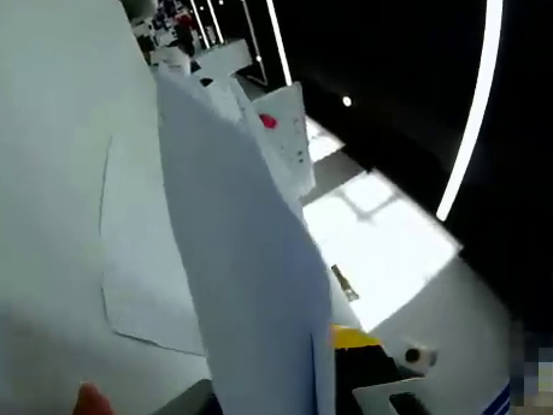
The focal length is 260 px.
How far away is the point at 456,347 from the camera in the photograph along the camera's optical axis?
1920 mm

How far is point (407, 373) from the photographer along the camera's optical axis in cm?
28.9

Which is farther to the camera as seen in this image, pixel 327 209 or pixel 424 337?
pixel 327 209

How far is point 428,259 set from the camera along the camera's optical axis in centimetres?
265.0

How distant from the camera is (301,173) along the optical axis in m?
1.688

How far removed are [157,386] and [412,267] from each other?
3.081 meters

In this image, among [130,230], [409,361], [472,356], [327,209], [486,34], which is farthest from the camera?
[327,209]

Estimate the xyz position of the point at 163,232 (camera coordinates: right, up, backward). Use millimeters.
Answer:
(-125, -28, -260)

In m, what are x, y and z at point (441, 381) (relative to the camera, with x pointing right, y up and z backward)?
(1.627, -1.812, -1.716)

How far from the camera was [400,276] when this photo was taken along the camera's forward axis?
259.1cm

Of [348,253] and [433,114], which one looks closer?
[433,114]

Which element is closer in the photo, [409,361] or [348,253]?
[409,361]

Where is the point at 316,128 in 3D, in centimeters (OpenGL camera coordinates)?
(69.5, 142.2, -435.3)

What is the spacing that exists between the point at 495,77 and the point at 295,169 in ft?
6.241

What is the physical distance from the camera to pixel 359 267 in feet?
9.007

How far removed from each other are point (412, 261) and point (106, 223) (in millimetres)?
3118

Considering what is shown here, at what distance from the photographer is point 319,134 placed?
425.8cm

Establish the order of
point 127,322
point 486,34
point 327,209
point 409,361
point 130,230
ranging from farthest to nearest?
point 327,209 → point 486,34 → point 409,361 → point 130,230 → point 127,322

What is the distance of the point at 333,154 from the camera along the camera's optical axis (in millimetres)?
3957

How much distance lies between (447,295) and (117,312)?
10.392ft

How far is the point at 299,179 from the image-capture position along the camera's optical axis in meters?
1.705

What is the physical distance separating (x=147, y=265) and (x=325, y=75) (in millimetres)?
3901

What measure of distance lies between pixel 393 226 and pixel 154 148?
3.108 metres
